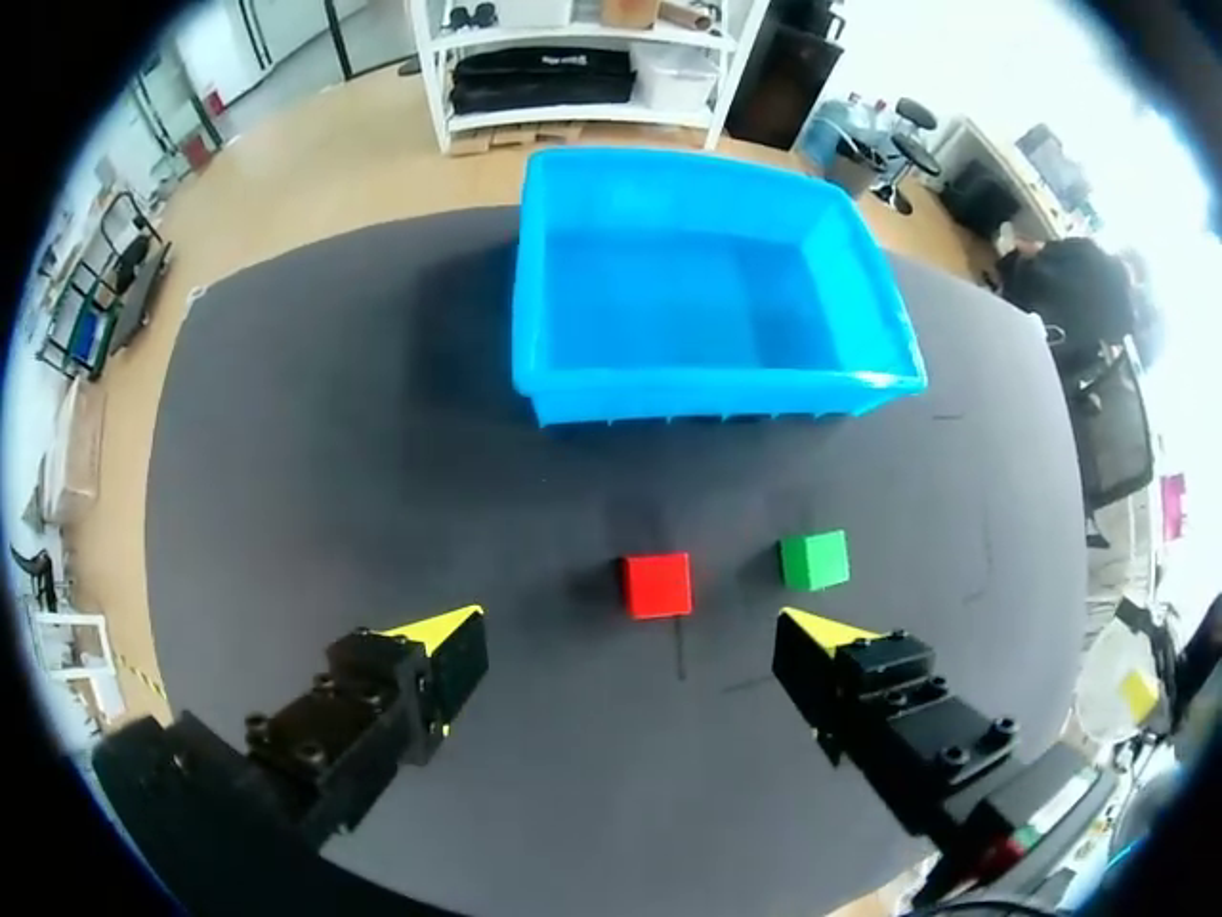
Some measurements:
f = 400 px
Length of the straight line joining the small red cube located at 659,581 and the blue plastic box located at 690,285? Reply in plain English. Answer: Measured point to point, the small red cube located at 659,581 and the blue plastic box located at 690,285 are 193 mm apart.
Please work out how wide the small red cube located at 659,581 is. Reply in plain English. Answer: The small red cube located at 659,581 is approximately 32 mm in width.
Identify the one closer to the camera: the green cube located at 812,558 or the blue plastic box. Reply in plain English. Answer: In this photo, of the green cube located at 812,558 and the blue plastic box, the one closer to the camera is the green cube.
